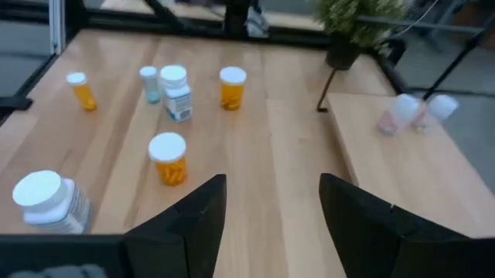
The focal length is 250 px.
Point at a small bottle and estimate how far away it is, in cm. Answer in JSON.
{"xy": [49, 196], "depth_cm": 23.5}
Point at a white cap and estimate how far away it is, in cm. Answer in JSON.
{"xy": [167, 143], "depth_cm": 31.1}
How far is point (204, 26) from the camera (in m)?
0.61
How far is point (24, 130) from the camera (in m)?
0.38
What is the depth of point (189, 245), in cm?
6.0
